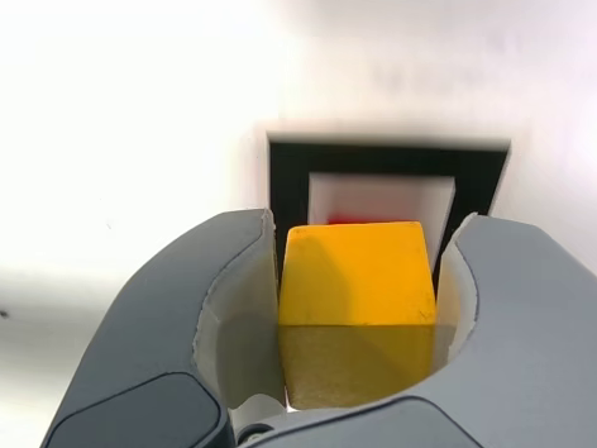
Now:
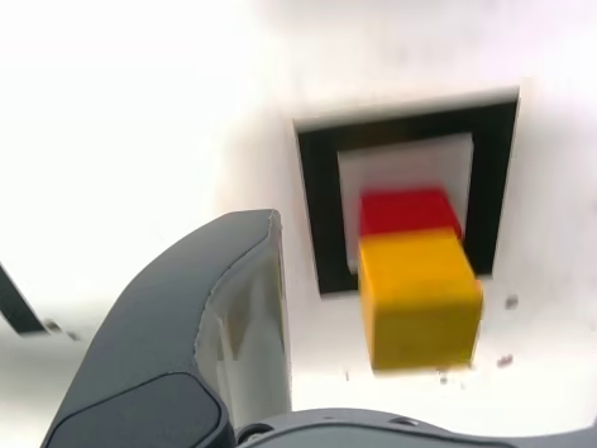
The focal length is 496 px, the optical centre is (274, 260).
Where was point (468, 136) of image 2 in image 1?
[450, 179]
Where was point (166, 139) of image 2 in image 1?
[127, 127]
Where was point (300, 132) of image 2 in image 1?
[273, 144]
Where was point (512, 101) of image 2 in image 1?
[502, 152]
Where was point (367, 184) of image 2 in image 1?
[337, 209]
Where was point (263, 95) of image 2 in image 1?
[239, 98]
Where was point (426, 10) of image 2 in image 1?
[428, 40]
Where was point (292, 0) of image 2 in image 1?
[285, 2]
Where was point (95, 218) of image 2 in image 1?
[40, 196]
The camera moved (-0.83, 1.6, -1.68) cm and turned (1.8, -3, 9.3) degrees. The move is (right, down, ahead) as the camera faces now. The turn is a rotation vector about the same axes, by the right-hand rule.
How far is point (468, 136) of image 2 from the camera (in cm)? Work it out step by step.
Same point in image 1: (450, 179)
Lens distortion: small
Corrected for the turn = (450, 179) rotated by (-1.8, 3, -9.3) degrees = (464, 164)
Disparity in y = 164 - 136 = 28 px
Pixels from centre = 164 - 260 = -96 px
Depth = (focal length * move down - pixels from centre * move ahead) / disparity = (496 * 1.6 - (-96) * (-1.68)) / 28 = (793.6 - 161.28) / 28 = 632.32 / 28 = 22.6 cm
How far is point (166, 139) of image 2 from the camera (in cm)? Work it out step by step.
Same point in image 1: (127, 127)
Lens distortion: small
Corrected for the turn = (127, 127) rotated by (-1.8, 3, -9.3) degrees = (138, 168)
Disparity in y = 168 - 139 = 29 px
Pixels from centre = 168 - 260 = -92 px
Depth = (focal length * move down - pixels from centre * move ahead) / disparity = (496 * 1.6 - (-92) * (-1.68)) / 29 = (793.6 - 154.56) / 29 = 639.04 / 29 = 22.0 cm
